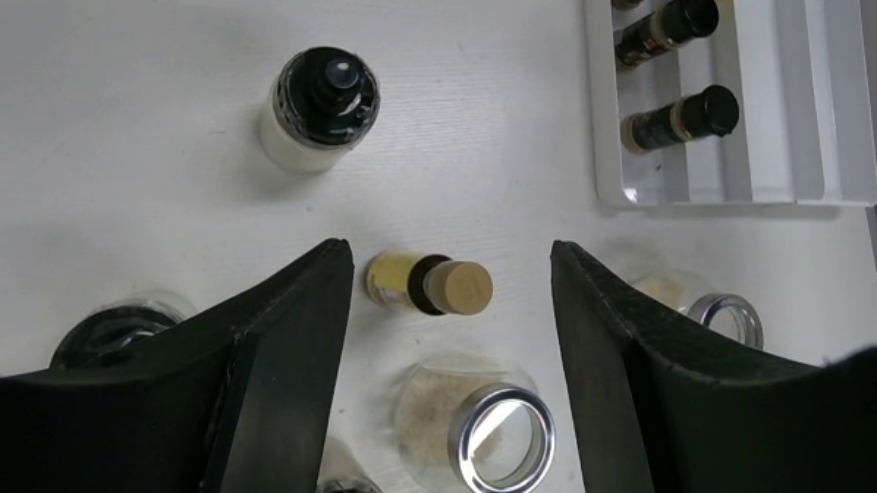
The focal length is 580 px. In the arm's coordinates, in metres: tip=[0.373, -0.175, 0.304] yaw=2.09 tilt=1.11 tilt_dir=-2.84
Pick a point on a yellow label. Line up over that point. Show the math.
Yellow label: pixel (389, 269)
Going straight down, the gripper lands at: (301, 275)
Offset right in the picture: about 0.048 m
Offset up in the picture: about 0.004 m
Picture right, in the arm's axes = (cos(yaw), sin(yaw)) = (cos(2.09), sin(2.09)) = (-0.496, 0.868)
Picture up, in the arm's axes = (-sin(yaw), cos(yaw)) = (-0.868, -0.496)
Move = offset right * picture right + offset up * picture up = 0.048 * (-0.496, 0.868) + 0.004 * (-0.868, -0.496) = (-0.027, 0.040) m
New position = tip + move = (0.373, -0.175) + (-0.027, 0.040) = (0.346, -0.135) m
Distance to move = sqrt((-0.027)^2 + 0.040^2) = 0.048 m
Lined up before moving (within 0.02 m)? 0.048 >= 0.02, so no
